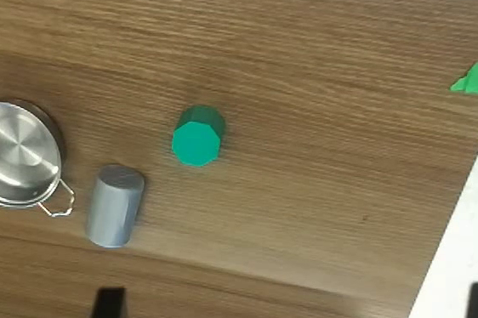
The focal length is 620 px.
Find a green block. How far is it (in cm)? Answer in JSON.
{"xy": [200, 128], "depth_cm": 48.4}
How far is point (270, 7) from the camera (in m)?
0.470
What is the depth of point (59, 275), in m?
0.637
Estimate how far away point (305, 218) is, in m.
0.559
